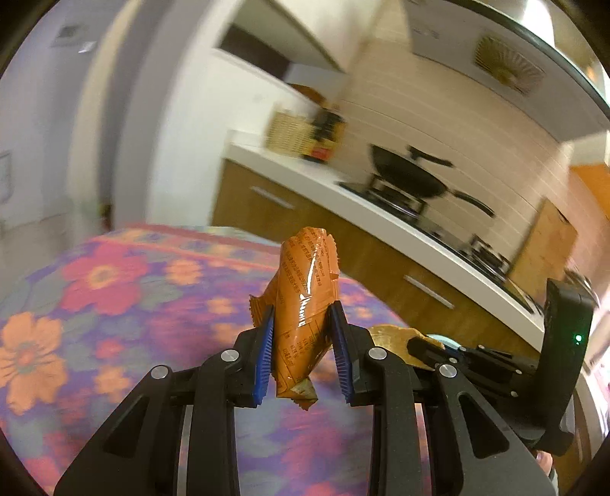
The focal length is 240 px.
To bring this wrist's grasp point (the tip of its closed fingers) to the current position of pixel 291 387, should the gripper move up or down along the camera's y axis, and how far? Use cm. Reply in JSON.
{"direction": "down", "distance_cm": 2.7}

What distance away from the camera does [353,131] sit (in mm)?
1013

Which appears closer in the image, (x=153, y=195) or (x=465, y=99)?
(x=153, y=195)

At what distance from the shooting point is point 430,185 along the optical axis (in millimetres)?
637

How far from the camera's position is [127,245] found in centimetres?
27.4

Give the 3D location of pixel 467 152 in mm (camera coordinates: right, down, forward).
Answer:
(730, -447, 799)

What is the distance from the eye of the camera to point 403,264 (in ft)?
1.70

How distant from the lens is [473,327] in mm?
463

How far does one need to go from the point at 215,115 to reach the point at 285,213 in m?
0.35

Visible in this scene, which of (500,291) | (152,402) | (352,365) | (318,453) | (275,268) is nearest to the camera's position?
(152,402)

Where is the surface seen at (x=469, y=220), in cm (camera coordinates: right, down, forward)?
(75.4, -14.4, 87.3)

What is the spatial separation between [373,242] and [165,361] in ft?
1.59

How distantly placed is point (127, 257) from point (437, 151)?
1.14 metres

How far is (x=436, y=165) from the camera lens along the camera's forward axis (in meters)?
0.89

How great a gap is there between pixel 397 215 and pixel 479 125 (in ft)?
2.47

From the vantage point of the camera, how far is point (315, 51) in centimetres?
75.7

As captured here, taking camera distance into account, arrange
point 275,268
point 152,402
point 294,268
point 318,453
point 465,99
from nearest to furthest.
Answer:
1. point 152,402
2. point 294,268
3. point 318,453
4. point 275,268
5. point 465,99

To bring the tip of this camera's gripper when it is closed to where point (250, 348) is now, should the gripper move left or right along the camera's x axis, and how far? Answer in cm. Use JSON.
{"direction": "left", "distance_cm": 2.1}

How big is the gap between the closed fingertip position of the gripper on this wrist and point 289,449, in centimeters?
13.4

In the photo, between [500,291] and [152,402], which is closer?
[152,402]

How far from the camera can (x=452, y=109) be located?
2.521 ft

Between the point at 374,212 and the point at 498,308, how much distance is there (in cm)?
39.5

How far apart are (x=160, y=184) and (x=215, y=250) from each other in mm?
342

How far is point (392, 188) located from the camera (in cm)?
76.7

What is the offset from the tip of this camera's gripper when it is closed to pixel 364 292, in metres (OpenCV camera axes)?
(0.105, 0.036, 0.271)

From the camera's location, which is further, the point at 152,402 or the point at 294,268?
the point at 294,268

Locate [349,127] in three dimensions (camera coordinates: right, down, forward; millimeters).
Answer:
(217, -608, 1017)
